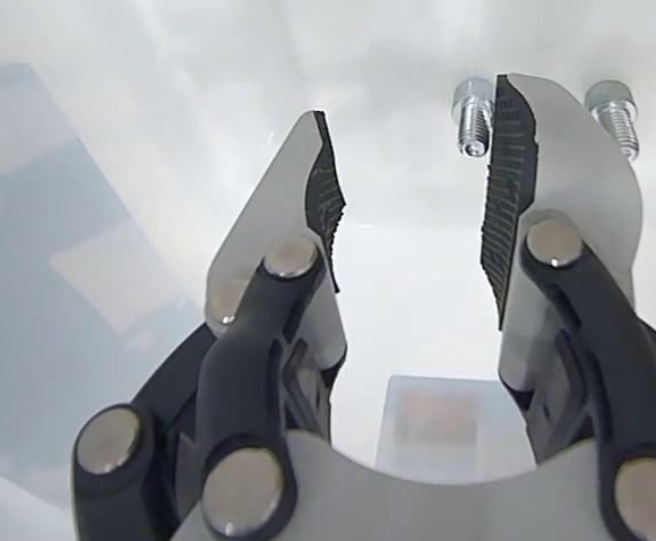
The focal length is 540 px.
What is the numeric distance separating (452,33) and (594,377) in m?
0.088

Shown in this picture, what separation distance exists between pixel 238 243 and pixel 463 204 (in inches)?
3.64

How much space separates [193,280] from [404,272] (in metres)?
0.084

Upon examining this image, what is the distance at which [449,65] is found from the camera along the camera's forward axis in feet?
0.426

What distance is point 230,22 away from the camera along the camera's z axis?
0.137 meters

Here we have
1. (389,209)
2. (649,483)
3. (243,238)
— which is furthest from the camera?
(389,209)

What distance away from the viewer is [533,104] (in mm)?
100

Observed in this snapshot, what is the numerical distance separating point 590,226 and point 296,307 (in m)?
0.050

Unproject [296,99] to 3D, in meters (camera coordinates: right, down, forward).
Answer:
(-0.011, -0.047, 0.153)

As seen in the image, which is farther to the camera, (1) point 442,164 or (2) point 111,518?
(1) point 442,164

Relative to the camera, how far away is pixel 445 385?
0.499 ft

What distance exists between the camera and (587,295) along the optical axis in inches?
3.07

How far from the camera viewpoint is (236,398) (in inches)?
3.02

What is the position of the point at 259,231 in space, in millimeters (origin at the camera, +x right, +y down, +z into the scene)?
(-12, -7, 101)

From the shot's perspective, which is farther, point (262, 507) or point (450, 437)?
point (450, 437)

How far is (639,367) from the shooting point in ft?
0.227

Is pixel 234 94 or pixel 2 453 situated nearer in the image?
pixel 2 453

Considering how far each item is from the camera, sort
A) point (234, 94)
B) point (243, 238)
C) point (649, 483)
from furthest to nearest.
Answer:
point (234, 94) > point (243, 238) > point (649, 483)

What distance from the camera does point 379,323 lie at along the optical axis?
0.243 m

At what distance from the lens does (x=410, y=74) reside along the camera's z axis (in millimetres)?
136

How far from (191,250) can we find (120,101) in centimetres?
7.0

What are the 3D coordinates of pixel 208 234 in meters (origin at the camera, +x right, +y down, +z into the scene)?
(-0.044, -0.014, 0.215)
